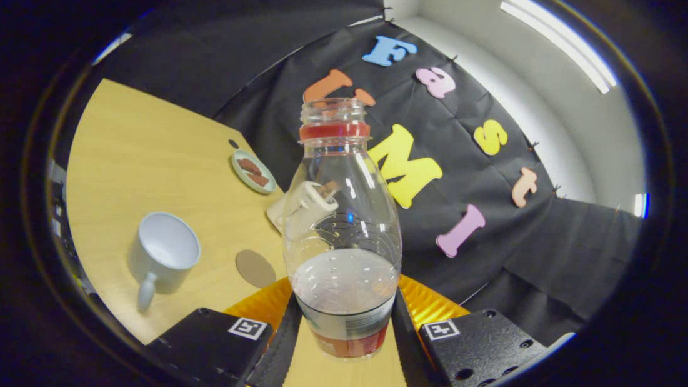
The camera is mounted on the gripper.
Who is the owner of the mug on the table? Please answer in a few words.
The photograph cannot show that.
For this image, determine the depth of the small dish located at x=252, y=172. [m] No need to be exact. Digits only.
0.62
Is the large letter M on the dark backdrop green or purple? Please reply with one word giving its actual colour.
Yellow
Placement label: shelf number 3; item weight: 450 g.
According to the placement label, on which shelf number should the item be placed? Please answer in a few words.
Shelf number 3.
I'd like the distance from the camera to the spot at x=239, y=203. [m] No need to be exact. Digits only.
0.48
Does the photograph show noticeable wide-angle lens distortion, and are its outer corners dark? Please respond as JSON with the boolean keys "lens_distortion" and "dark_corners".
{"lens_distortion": true, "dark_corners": true}
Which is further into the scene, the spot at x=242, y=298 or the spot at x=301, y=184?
spot at x=242, y=298
